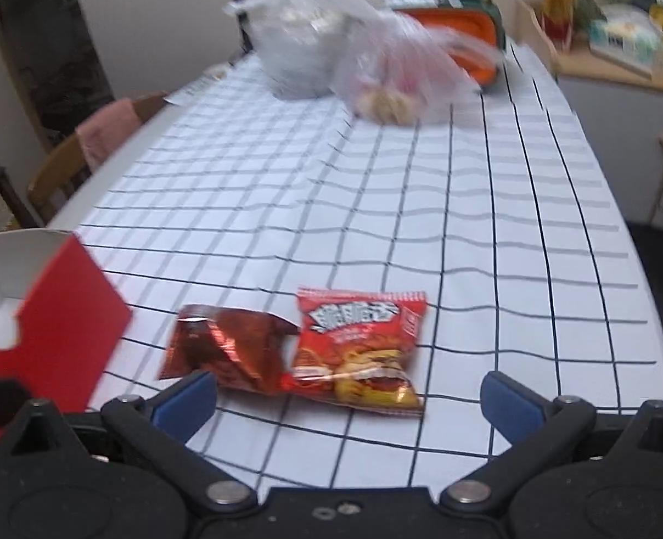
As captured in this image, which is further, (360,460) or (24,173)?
(24,173)

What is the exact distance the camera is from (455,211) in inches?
15.19

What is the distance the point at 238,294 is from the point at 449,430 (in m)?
0.216

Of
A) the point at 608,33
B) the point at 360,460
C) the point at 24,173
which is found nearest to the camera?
the point at 360,460

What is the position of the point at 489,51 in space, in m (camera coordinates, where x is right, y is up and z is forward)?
(0.213, 0.302, 0.476)

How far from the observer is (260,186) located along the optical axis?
1.587 ft

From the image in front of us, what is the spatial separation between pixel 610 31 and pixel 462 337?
0.745 metres

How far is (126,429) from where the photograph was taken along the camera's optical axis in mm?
72

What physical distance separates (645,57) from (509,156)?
1.539 ft

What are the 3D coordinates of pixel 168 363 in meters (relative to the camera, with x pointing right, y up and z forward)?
(-0.107, -0.060, 0.247)

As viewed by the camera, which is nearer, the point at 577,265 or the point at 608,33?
the point at 577,265

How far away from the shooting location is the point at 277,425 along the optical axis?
26.6cm

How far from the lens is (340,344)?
0.269m

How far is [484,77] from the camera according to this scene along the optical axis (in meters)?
0.524

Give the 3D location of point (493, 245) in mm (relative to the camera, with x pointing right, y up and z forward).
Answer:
(145, 22, 345)

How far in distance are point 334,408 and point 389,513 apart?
0.734ft

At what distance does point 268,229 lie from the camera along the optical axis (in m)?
0.416

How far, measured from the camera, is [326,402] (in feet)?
0.889

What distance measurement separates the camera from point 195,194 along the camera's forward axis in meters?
0.503

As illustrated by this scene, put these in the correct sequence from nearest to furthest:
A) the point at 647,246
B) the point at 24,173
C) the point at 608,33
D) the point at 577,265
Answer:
the point at 577,265 → the point at 608,33 → the point at 647,246 → the point at 24,173

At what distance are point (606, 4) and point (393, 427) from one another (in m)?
0.975

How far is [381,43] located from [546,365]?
43.8 centimetres

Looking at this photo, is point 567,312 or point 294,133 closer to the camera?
point 567,312
